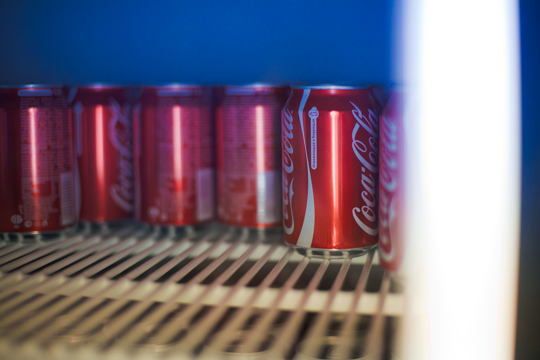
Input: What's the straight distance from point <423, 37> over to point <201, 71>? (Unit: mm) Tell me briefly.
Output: The direct distance between point <423, 37> and point <201, 71> works out to 349 mm.
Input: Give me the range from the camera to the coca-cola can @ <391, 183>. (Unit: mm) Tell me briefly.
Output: From where the picture was taken, the coca-cola can @ <391, 183> is about 488 mm away.
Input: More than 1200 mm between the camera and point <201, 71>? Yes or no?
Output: no
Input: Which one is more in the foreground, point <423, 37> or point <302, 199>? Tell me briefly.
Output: Of point <423, 37> and point <302, 199>, the camera is closer to point <423, 37>.
